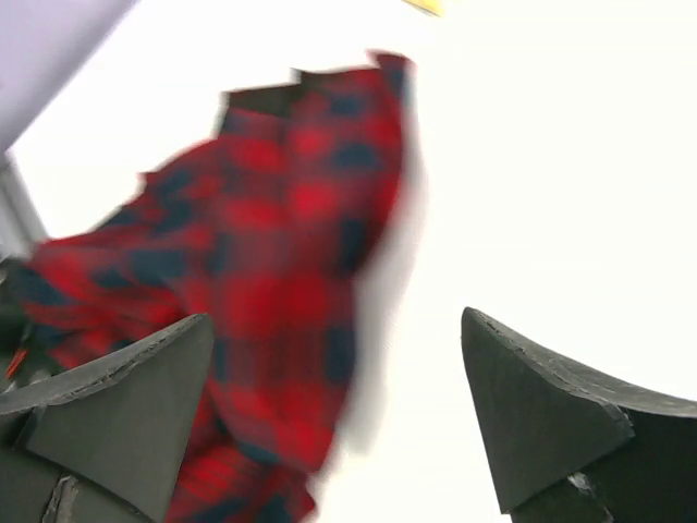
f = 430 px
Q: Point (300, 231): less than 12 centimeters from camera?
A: No
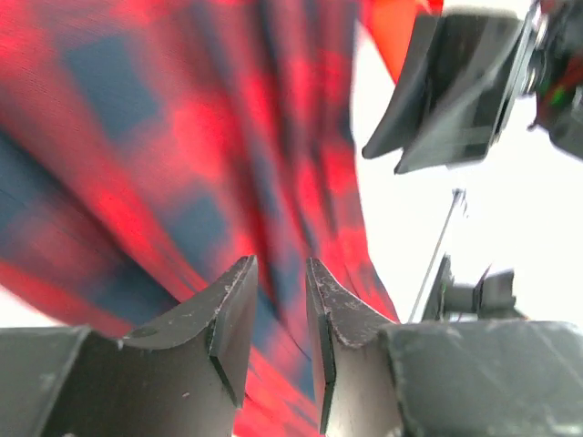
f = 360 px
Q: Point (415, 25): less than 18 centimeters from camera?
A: No
